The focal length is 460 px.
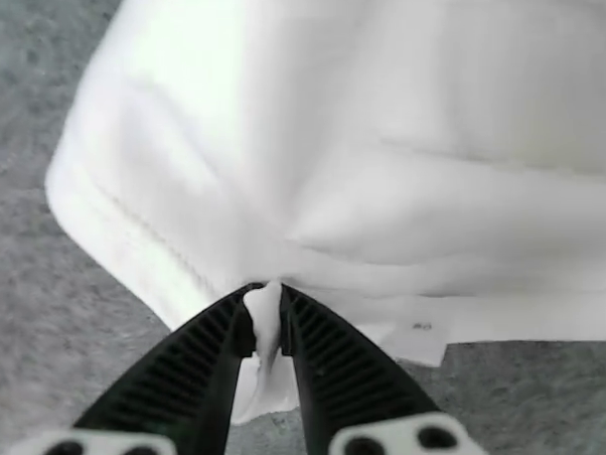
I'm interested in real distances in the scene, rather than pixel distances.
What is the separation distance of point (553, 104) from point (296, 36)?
5.4cm

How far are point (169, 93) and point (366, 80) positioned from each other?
0.132ft

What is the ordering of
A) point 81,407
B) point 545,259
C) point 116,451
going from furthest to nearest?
point 81,407 → point 545,259 → point 116,451

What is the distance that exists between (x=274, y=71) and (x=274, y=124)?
11 mm

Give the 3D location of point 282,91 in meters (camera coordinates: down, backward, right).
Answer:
(-0.027, -0.092, -0.004)

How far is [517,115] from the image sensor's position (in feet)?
0.314

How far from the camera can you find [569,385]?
0.145m

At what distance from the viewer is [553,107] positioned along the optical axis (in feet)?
0.312

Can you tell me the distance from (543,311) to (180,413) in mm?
94

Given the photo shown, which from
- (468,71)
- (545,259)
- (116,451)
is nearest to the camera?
(116,451)

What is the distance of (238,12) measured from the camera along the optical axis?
3.32 inches

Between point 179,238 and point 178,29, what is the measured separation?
0.156 ft

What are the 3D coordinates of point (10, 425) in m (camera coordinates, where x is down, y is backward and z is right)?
(0.070, -0.158, -0.103)

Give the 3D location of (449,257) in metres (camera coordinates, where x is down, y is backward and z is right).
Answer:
(0.007, -0.112, 0.035)

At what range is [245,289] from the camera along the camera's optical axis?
0.383 feet

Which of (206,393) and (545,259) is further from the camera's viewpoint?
(545,259)

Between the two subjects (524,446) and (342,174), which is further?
(524,446)

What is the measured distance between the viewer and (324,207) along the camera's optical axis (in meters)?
0.105

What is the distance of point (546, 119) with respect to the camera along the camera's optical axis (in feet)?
0.316

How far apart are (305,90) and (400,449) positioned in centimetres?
6.7

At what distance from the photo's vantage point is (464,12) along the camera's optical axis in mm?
86

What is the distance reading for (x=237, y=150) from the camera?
0.098 meters

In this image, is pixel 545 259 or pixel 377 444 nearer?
pixel 377 444
